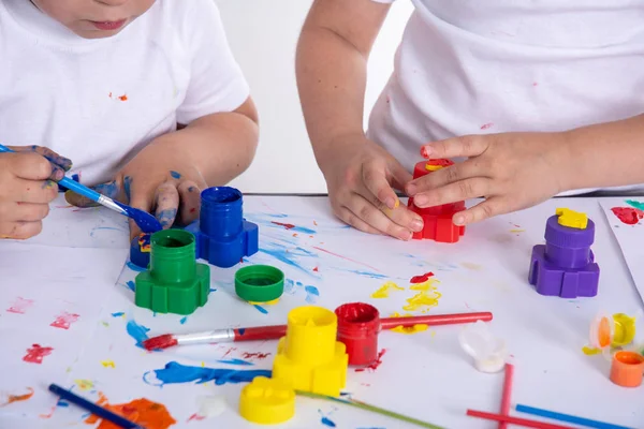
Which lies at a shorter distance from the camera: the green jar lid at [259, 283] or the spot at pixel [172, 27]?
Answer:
The green jar lid at [259, 283]
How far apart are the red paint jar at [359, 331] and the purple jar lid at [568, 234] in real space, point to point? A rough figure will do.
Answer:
7 in
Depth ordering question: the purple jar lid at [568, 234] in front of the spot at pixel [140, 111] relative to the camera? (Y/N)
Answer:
Y
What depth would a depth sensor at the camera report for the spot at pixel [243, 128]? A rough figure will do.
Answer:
47 in
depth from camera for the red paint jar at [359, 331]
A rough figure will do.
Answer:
30 in
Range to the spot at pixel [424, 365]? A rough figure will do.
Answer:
31 in
